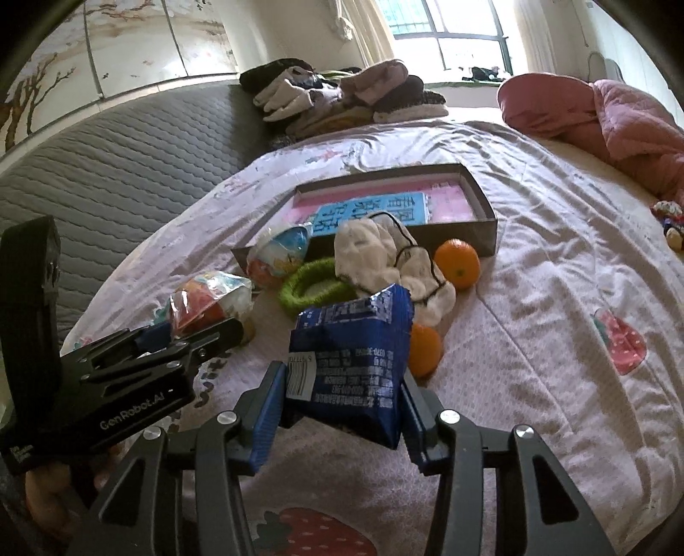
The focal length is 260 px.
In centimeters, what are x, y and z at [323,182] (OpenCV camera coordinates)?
(-2.9, -21.2, 44.4)

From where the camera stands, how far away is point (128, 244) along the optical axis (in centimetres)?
60.7

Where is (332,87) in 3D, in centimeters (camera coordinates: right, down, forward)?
(-4.1, -129.2, 121.8)

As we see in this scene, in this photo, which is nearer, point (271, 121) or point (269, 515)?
point (269, 515)

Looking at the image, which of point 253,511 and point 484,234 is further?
point 484,234

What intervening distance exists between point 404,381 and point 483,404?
2.98 inches

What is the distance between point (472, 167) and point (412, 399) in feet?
1.59

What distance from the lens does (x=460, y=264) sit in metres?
0.19

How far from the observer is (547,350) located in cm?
13.3

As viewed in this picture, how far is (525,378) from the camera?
12.8 centimetres

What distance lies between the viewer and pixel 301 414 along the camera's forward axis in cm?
10.1

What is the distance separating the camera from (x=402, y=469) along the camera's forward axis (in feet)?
0.38

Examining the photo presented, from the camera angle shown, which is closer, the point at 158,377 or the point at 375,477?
the point at 158,377

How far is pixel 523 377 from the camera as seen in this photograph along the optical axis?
12.9 centimetres

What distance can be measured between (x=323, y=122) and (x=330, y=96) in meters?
0.19

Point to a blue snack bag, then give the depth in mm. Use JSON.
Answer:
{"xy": [354, 350], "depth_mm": 96}

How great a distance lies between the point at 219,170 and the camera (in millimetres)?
977

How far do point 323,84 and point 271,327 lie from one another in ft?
5.27
